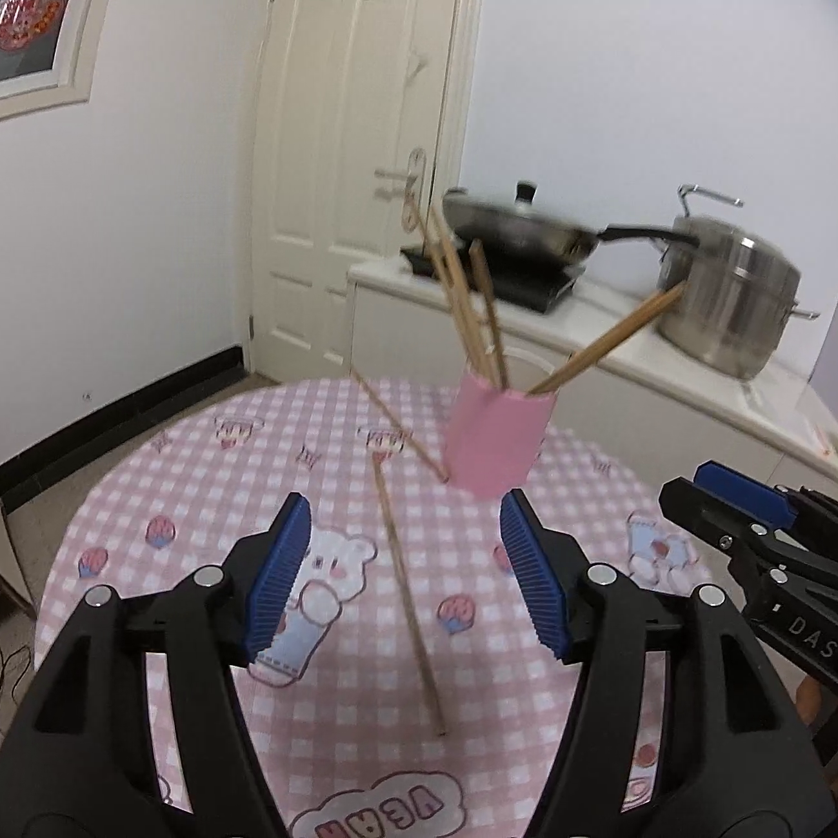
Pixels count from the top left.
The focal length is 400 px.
Which side of centre, right or left, is the only one the part of the pink-and-white checked cloth located at (225, 466) is absent from? Answer: Right
Were the pink-and-white checked cloth located at (225, 466) exchanged with an item placed at the very middle of the picture, in which direction, left or right, would the pink-and-white checked cloth located at (225, 466) be carried? Answer: Right
